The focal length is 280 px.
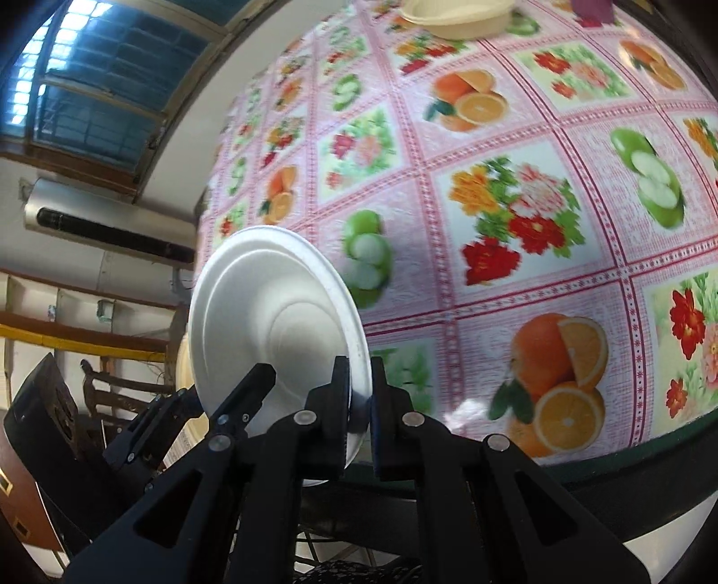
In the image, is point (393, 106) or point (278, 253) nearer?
point (278, 253)

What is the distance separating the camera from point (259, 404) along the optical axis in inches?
5.54

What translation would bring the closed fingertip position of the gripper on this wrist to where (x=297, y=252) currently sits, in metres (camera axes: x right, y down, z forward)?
(-0.025, -0.055, -0.019)

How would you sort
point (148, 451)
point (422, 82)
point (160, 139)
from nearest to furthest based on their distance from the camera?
point (148, 451), point (422, 82), point (160, 139)

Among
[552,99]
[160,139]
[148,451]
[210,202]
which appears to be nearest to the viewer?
[148,451]

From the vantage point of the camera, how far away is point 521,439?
12.9cm

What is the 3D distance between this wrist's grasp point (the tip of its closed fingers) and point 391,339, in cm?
7.2

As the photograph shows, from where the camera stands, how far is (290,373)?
0.552 ft

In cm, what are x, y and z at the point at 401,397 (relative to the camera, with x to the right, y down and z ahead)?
(1.6, 3.5, 9.0)

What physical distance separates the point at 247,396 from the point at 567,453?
190mm

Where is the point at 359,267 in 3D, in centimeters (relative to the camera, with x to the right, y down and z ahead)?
(0.3, -2.4, 22.6)

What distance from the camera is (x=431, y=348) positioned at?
0.582ft

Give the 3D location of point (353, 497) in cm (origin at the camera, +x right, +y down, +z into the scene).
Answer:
(-0.2, 16.7, 18.5)

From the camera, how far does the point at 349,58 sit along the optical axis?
0.997ft

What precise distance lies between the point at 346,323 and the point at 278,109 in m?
0.47

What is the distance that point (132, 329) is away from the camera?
5.057ft

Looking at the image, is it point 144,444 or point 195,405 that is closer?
point 144,444

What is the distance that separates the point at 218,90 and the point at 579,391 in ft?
5.35

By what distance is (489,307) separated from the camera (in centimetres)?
15.9

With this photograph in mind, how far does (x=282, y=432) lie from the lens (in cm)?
7.1

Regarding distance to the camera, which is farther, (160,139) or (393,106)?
(160,139)

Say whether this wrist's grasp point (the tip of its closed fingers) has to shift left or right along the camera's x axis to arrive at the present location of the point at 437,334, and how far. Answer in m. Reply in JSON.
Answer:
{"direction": "right", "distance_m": 0.053}

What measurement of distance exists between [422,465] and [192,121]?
1.74m

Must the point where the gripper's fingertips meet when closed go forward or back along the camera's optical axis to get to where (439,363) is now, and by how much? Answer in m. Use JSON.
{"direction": "forward", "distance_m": 0.043}

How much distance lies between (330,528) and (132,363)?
6.915 ft

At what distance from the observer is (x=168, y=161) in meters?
1.31

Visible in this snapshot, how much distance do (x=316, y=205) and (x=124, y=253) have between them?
1947 mm
